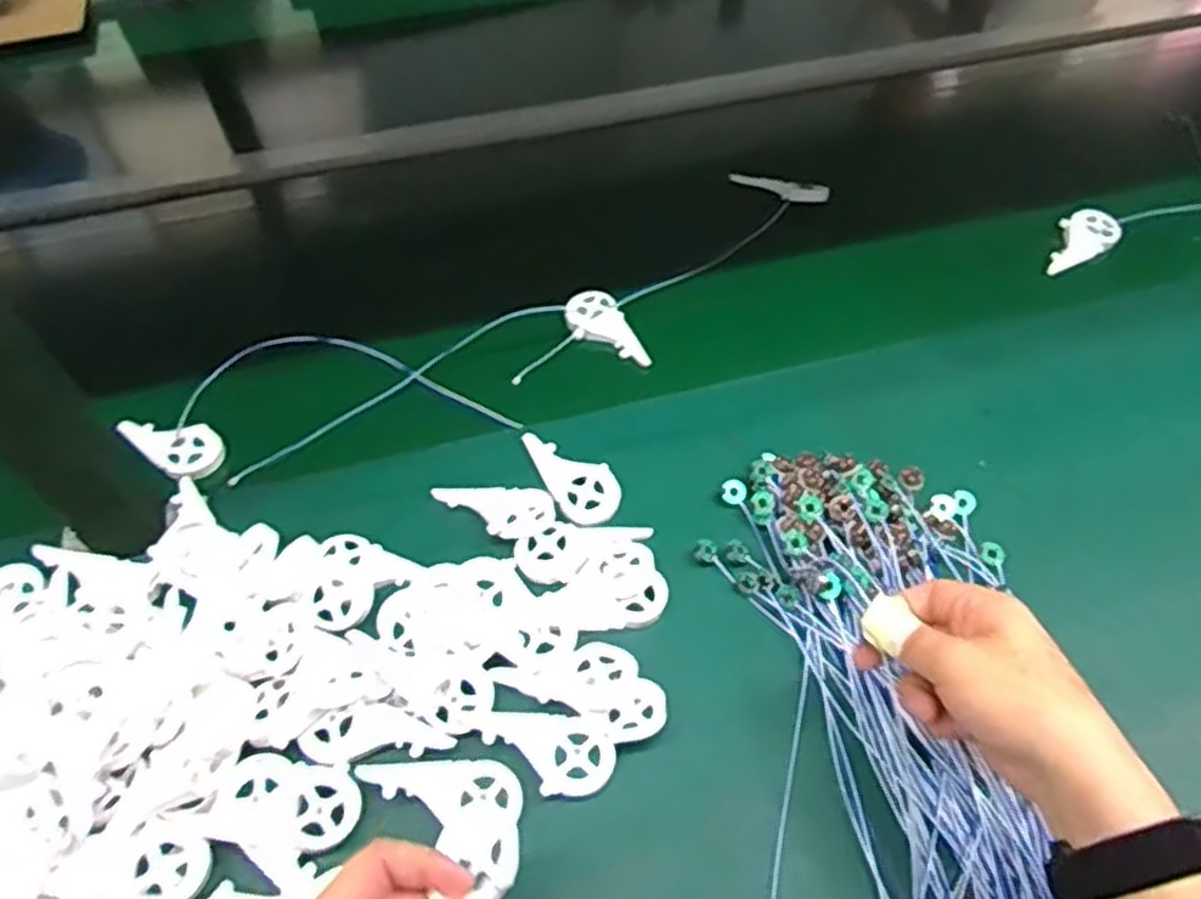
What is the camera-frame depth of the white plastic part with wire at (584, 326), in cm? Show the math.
Opposite edges: (511, 380), (652, 363)
Physical size parallel to the image plane ≈ 12.4 cm
Size in the image = √((652 − 511)² + (380 − 363)²) = 142 px
Focal length ≈ 840 px
Distance = focal length × physical size / size in the image = 840 × 12.4 / 142 = 73.4 cm
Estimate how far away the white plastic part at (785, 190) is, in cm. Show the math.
Opposite edges: (729, 181), (830, 194)
Physical size parallel to the image plane ≈ 10.1 cm
Size in the image = √((830 − 729)² + (194 − 181)²) = 102 px
Distance = focal length × physical size / size in the image = 840 × 10.1 / 102 = 83.2 cm
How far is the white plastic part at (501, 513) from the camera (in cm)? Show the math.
Opposite edges: (434, 499), (553, 499)
Physical size parallel to the image plane ≈ 8.6 cm
Size in the image = 553 − 434 = 119 px
Distance = focal length × physical size / size in the image = 840 × 8.6 / 119 = 60.7 cm
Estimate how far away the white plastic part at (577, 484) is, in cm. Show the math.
Opposite edges: (532, 432), (590, 525)
Physical size parallel to the image plane ≈ 8.1 cm
Size in the image = √((590 − 532)² + (525 − 432)²) = 110 px
Distance = focal length × physical size / size in the image = 840 × 8.1 / 110 = 61.9 cm
